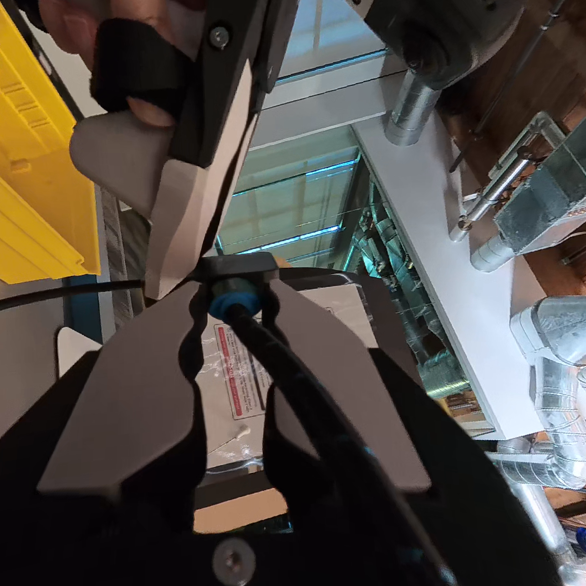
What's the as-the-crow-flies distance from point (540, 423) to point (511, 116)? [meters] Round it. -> A straight line from point (540, 423) to point (511, 116) would be 2.40 m long.
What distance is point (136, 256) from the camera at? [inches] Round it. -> The camera sees point (136, 256) at a depth of 143 in.
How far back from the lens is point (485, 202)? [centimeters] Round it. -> From where the picture was taken, point (485, 202) is about 277 cm away.
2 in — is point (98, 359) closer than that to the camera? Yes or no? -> no
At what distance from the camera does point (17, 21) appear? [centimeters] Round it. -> The depth of point (17, 21) is 221 cm.
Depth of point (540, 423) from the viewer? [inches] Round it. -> The camera is separated from point (540, 423) by 107 in.
